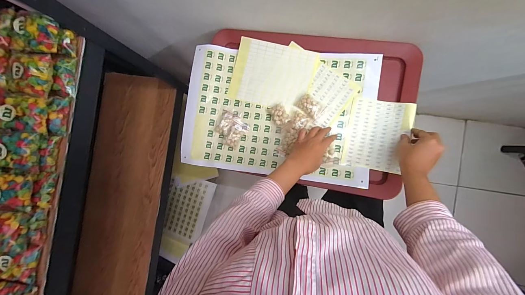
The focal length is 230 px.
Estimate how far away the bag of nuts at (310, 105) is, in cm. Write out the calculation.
Opposite edges: (299, 98), (321, 115)
True size ≈ 7.0 cm
Size in pixels = sqrt((321 - 299)^2 + (115 - 98)^2) = 28 px
Distance = focal length * true size / size in pixels = 230 * 7.0 / 28 = 57.5 cm
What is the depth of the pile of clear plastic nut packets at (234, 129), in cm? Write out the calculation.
Opposite edges: (239, 116), (222, 141)
True size ≈ 8.1 cm
Size in pixels = sqrt((239 - 222)^2 + (141 - 116)^2) = 30 px
Distance = focal length * true size / size in pixels = 230 * 8.1 / 30 = 62.1 cm
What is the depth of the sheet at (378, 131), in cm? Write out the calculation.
Opposite edges: (384, 101), (372, 169)
True size ≈ 16.4 cm
Size in pixels = sqrt((384 - 372)^2 + (169 - 101)^2) = 69 px
Distance = focal length * true size / size in pixels = 230 * 16.4 / 69 = 54.7 cm
